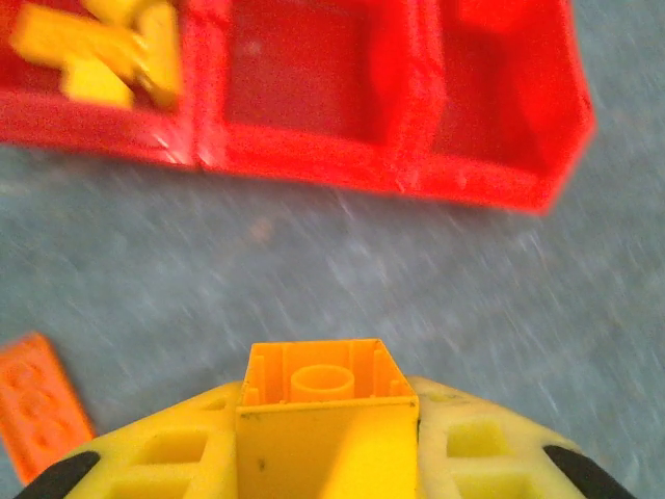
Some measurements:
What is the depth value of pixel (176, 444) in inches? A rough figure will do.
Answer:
3 inches or so.
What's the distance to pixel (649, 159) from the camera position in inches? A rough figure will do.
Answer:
I'd estimate 15 inches.
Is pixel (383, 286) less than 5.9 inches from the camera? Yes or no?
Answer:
no
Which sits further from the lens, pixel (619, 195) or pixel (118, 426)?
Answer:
pixel (619, 195)
